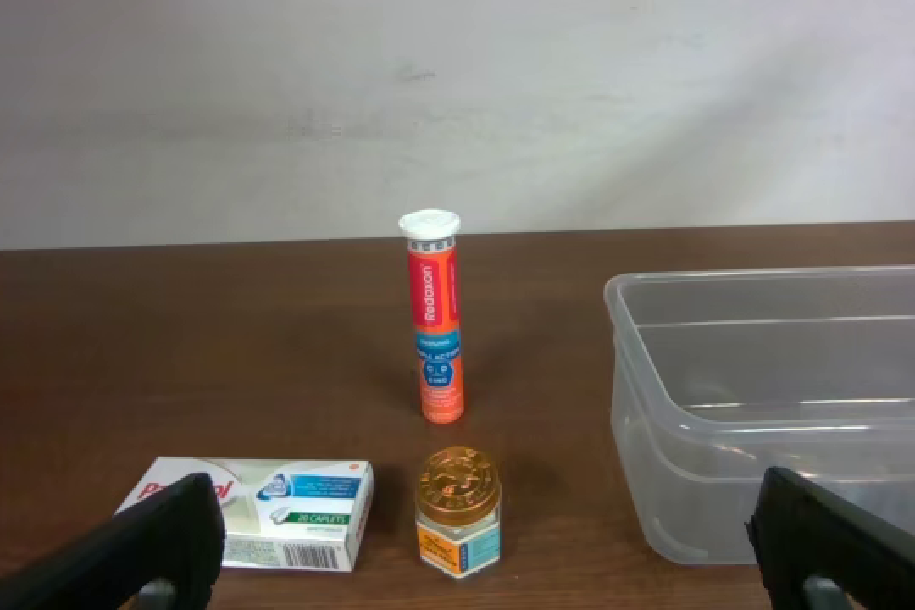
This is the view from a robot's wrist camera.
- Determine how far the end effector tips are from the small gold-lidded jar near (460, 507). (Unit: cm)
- 15.6cm
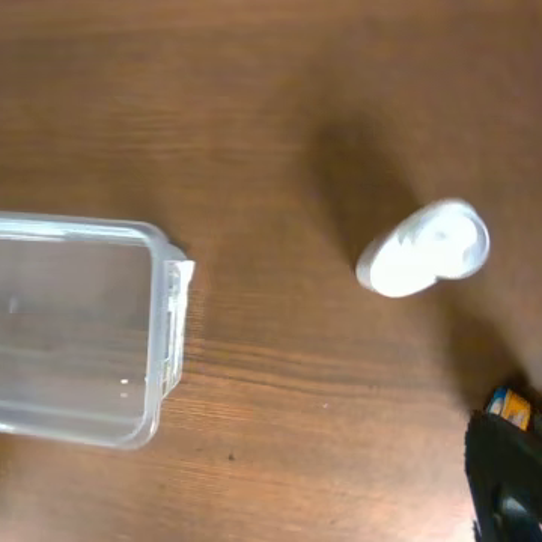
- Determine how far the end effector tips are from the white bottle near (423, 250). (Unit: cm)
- 17.7cm
